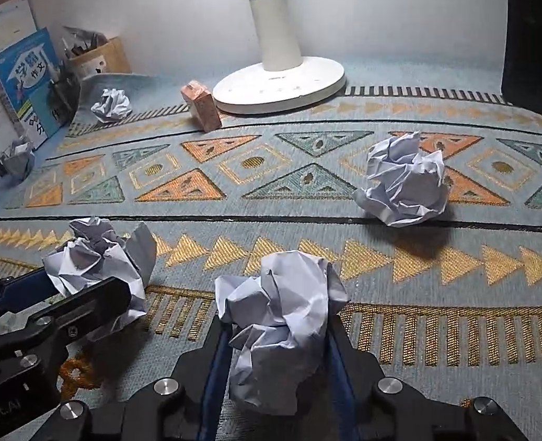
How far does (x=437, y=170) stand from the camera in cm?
15.2

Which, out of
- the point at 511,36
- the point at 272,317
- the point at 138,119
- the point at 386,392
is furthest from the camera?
the point at 138,119

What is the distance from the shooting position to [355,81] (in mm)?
339

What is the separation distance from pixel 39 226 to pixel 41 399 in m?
0.260

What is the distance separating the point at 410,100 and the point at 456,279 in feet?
0.697

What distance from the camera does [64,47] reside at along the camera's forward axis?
45.5 cm

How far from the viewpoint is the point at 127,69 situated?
45.1cm

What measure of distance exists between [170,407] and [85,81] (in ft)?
1.633

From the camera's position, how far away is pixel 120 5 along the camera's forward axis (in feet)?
1.297

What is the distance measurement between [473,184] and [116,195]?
0.938 ft

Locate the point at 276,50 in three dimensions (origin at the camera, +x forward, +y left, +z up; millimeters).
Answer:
(346, -7, 203)

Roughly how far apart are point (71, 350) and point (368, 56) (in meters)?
0.453

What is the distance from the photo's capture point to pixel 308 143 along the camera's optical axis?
0.845ft

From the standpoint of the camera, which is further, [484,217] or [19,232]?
[19,232]

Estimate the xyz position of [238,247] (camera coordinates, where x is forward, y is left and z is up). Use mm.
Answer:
(189, 19, -16)

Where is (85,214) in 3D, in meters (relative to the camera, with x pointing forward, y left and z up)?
(0.257, 0.167, 0.008)

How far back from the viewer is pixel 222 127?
311 millimetres

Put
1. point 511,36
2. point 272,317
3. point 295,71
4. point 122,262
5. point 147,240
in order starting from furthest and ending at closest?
point 295,71 → point 511,36 → point 147,240 → point 122,262 → point 272,317

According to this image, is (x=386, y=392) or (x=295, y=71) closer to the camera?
(x=386, y=392)

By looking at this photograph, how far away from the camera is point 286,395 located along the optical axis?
0.102 metres

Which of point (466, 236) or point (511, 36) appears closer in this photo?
point (466, 236)

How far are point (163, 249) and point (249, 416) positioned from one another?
121mm

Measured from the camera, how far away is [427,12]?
1.038 ft
